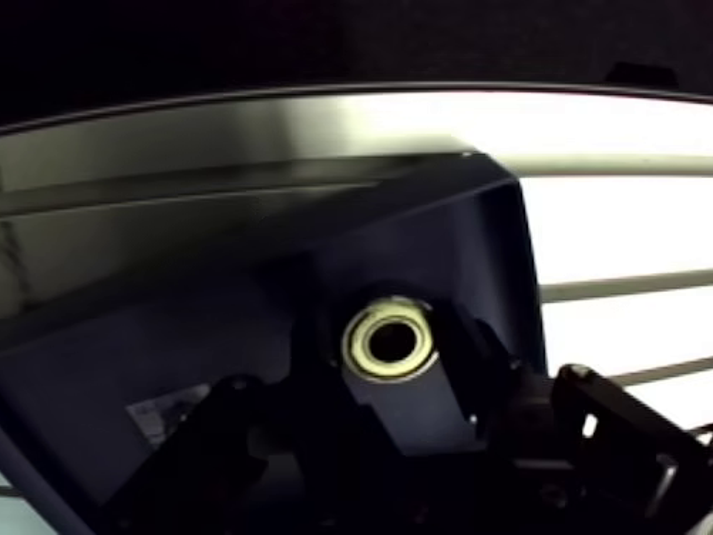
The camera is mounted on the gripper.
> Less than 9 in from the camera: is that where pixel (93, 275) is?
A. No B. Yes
B
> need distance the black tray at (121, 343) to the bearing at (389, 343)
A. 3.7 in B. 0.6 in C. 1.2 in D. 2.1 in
A
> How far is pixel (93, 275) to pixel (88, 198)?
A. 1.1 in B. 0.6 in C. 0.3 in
A
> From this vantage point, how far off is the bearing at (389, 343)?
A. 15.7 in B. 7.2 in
B
